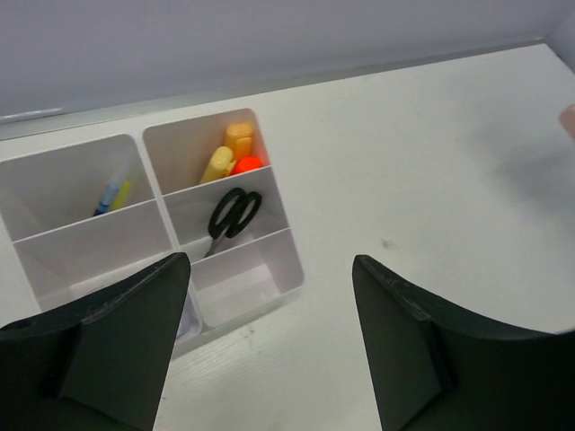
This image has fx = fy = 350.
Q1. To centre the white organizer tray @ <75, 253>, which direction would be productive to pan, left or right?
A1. left

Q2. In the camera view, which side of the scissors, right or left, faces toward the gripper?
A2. right

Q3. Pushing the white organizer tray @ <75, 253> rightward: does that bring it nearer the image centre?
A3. yes

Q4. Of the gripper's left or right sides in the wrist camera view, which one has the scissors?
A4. left

